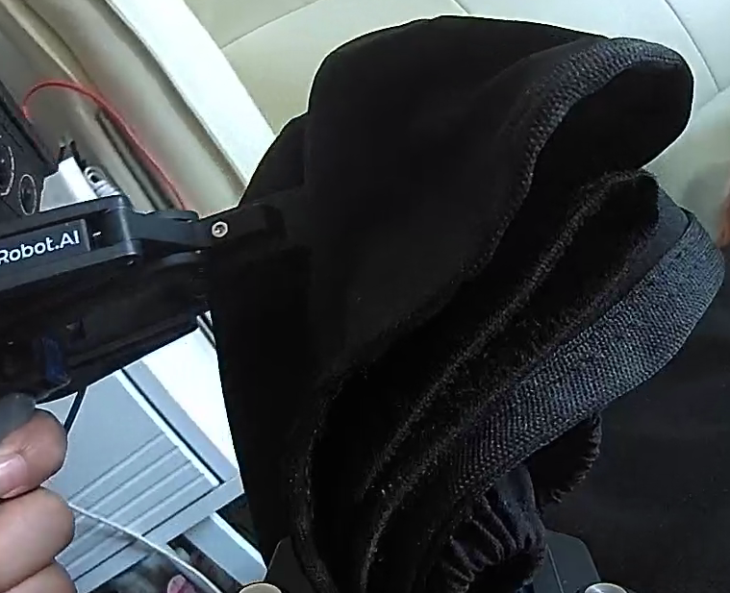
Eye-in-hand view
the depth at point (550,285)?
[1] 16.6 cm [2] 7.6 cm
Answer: 2
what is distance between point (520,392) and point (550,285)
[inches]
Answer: 0.6 in
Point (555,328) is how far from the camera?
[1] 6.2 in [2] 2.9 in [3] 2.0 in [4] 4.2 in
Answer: 2
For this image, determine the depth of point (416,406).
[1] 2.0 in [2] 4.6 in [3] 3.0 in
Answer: 3
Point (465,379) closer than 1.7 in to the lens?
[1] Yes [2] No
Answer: 2
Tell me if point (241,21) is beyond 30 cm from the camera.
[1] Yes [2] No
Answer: 1
